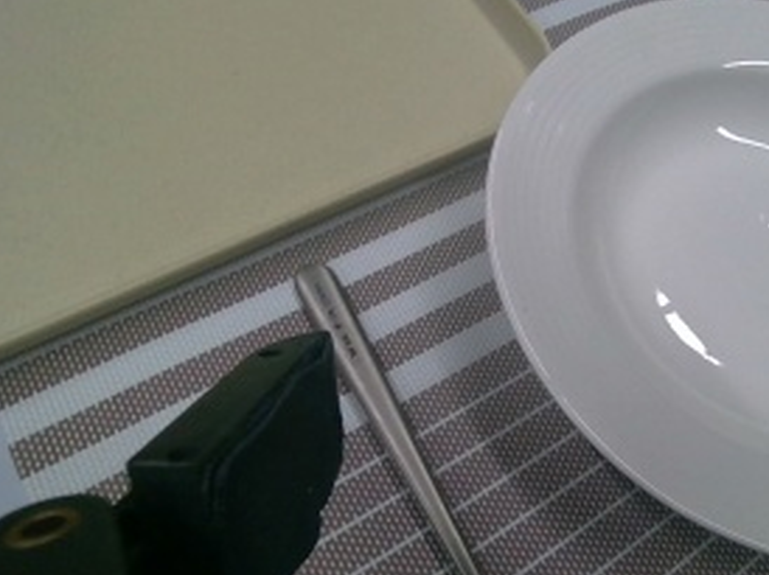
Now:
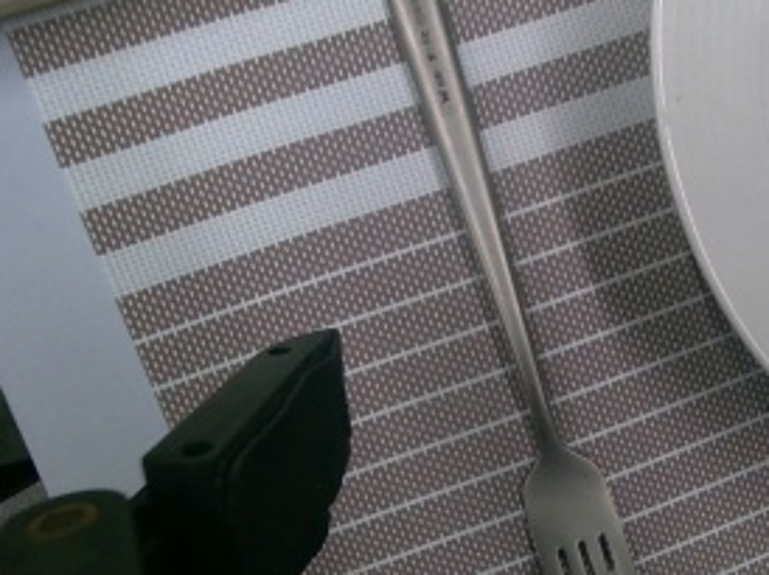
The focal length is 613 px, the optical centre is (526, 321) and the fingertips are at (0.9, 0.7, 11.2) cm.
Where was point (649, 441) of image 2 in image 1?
out of view
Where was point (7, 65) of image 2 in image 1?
out of view
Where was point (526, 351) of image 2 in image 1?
[460, 547]
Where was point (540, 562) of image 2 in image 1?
out of view
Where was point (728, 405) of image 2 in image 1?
[654, 554]
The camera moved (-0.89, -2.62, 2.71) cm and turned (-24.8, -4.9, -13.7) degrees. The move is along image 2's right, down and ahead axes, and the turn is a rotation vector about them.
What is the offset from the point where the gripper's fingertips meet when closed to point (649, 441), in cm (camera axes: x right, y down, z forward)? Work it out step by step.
In image 1: out of view, so can't triangulate
Estimated depth ≈ 16.8 cm
Right of the camera = (x - centre x) · depth / focal length = (649 - 526) · 16.8 / 613 = 3.4 cm
Down from the camera = (y - centre y) · depth / focal length = (441 - 321) · 16.8 / 613 = 3.3 cm
Offset = (right, down, depth) - fingertips = (3.4, 3.3, 16.8) - (0.9, 0.7, 11.2) = (2.5, 2.6, 5.6) cm
Would closing now pinch that exact spot? no
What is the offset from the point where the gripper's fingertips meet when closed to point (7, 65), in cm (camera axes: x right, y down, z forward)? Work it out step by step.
In image 1: out of view, so can't triangulate
Estimated depth ≈ 14.5 cm
Right of the camera = (x - centre x) · depth / focal length = (7 - 526) · 14.5 / 613 = -12.3 cm
Down from the camera = (y - centre y) · depth / focal length = (65 - 321) · 14.5 / 613 = -6.1 cm
Offset = (right, down, depth) - fingertips = (-12.3, -6.1, 14.5) - (0.9, 0.7, 11.2) = (-13.2, -6.8, 3.3) cm
Would closing now pinch that exact spot? no
